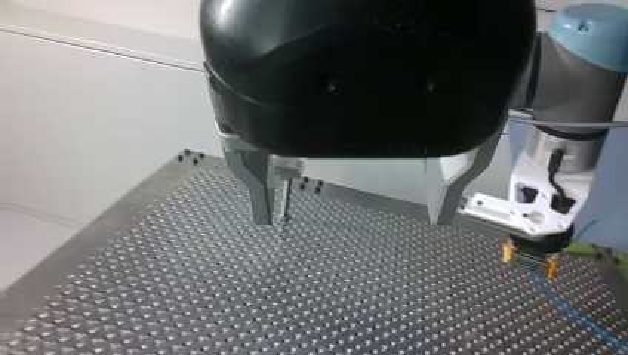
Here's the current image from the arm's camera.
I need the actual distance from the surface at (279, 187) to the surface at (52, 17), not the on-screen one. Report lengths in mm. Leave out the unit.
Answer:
1183
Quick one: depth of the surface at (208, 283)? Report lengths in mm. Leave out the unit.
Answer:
577
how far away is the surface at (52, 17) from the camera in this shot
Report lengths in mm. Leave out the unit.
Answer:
1480
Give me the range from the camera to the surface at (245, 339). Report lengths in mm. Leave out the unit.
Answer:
505
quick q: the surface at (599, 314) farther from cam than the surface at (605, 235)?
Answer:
no
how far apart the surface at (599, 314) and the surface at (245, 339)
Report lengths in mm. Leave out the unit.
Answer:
498
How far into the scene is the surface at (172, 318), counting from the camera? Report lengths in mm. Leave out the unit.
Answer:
517
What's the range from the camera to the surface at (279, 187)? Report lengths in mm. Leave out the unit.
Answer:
822
